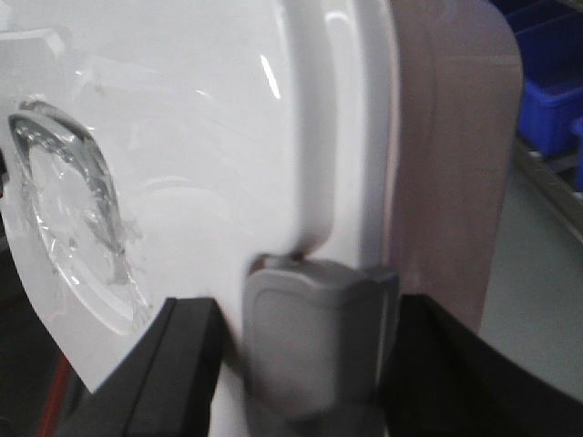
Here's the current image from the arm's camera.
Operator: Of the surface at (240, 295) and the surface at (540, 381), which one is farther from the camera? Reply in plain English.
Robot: Looks like the surface at (240, 295).
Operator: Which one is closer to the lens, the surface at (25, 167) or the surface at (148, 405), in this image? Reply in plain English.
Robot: Looks like the surface at (148, 405).
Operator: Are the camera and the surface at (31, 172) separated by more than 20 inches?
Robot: no
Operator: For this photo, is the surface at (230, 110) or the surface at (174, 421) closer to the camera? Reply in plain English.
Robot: Looks like the surface at (174, 421).
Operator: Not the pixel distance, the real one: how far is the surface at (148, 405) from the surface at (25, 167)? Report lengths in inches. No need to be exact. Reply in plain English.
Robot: approx 7 inches
